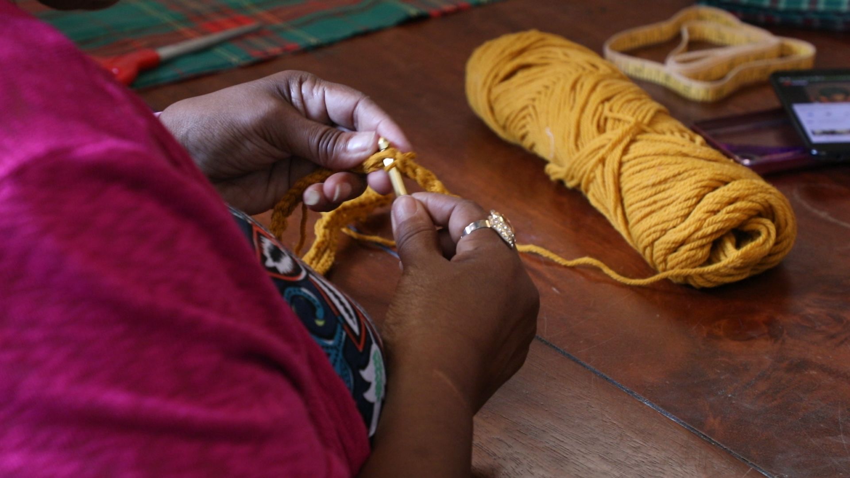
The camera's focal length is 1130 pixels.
The nearer to the camera, of the knitting needle seen at x=392, y=171 and the red handled tool seen at x=166, y=54, is the knitting needle.
The Euclidean distance from the red handled tool seen at x=166, y=54 to pixel x=575, y=250 measures 40.6 centimetres.
Relative to the camera, pixel x=170, y=302 sits at a depth of 39.5 centimetres.
